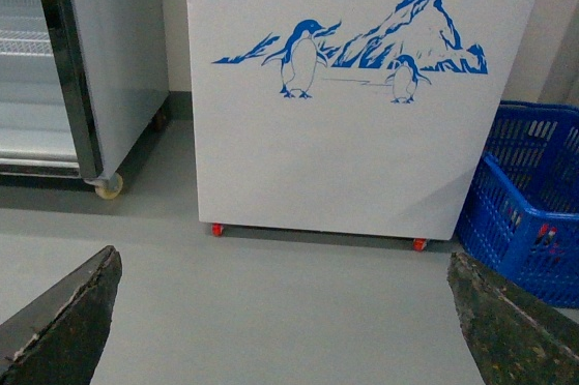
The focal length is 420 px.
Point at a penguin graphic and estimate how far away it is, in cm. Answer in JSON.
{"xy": [299, 57], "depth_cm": 64.7}
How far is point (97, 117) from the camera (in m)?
0.794
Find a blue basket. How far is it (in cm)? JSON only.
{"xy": [518, 226], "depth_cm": 68.2}
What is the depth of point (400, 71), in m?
0.646
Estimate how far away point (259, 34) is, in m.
0.637
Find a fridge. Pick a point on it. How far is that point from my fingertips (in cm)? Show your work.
Where the fingertips would meet: at (283, 265), depth ≈ 10.2 cm
Fridge: at (354, 47), depth ≈ 63.2 cm
Forward = object depth − fingertip depth = 63.2 − 10.2 = 53.0 cm
Right of the fingertips ≈ 15.6 cm
Down from the fingertips ≈ -22.2 cm
Straight-line distance = √(forward² + right² + down²) = √(53.0² + 15.6² + (-22.2)²) = 59.5 cm
